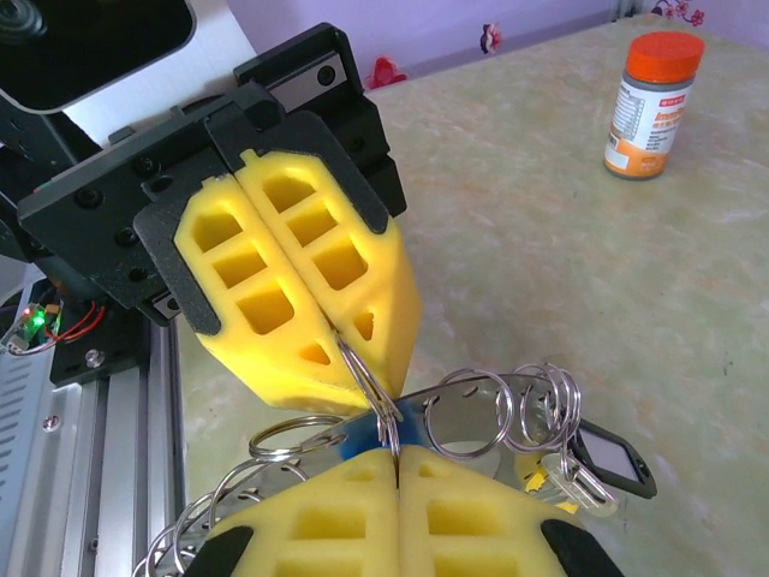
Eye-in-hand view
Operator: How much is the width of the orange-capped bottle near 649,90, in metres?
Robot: about 0.052 m
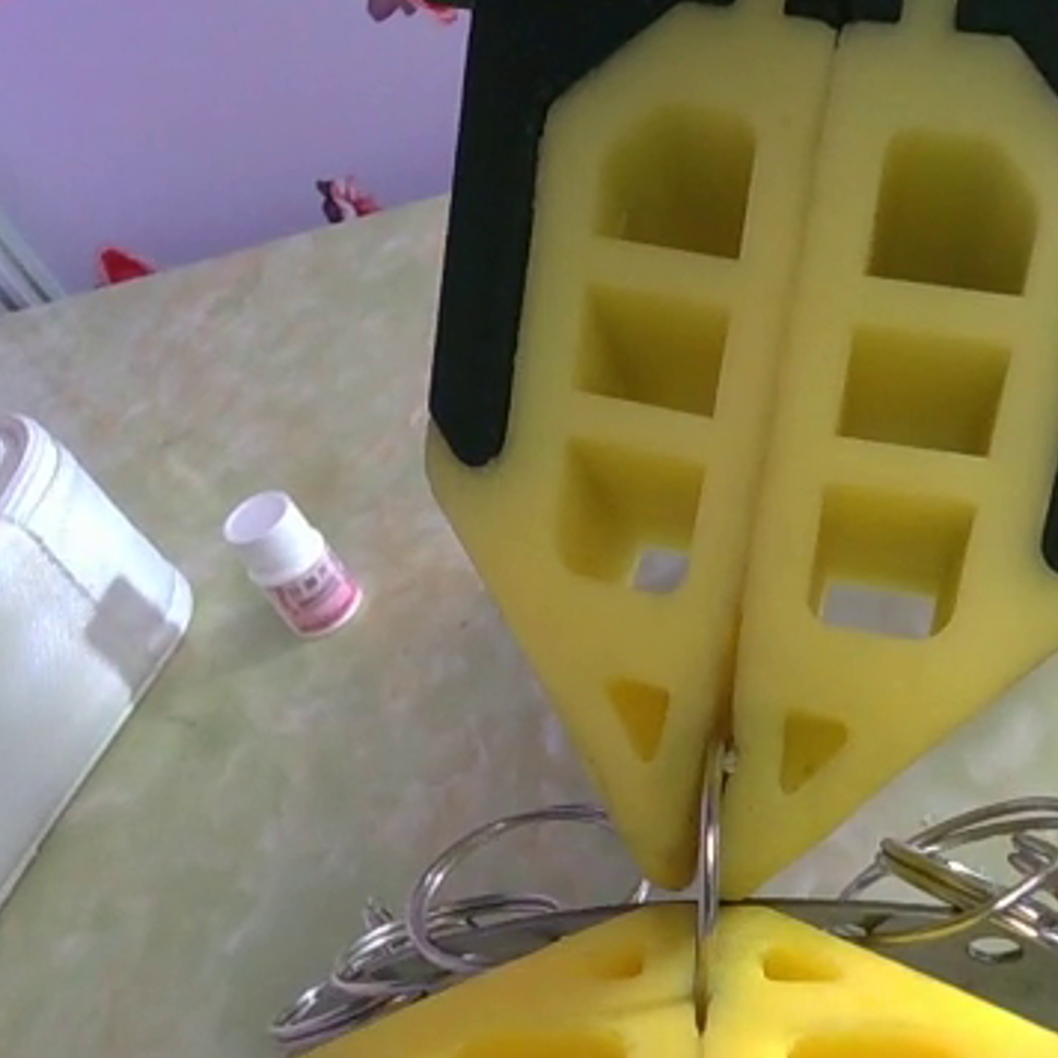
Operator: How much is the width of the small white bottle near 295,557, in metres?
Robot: about 0.027 m
